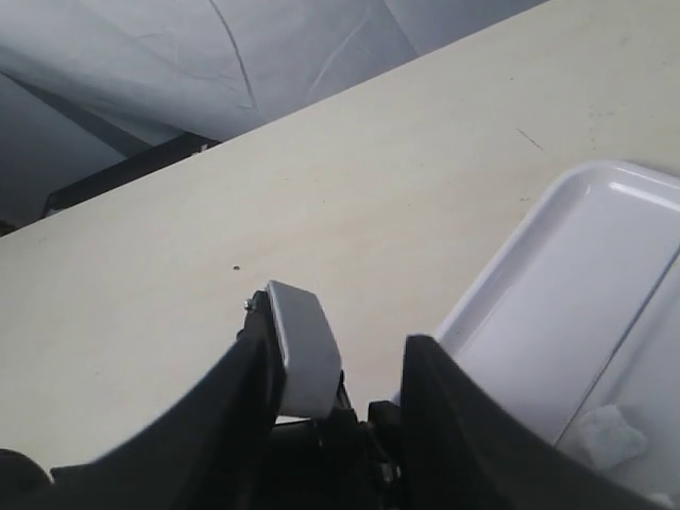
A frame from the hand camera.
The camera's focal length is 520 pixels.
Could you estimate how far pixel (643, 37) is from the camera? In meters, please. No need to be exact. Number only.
0.37
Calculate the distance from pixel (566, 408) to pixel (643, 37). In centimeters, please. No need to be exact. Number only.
26
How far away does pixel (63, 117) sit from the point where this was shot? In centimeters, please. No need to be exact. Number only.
111
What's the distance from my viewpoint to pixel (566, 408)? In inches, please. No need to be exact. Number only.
11
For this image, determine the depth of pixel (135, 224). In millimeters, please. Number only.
631
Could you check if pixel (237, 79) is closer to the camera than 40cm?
No.
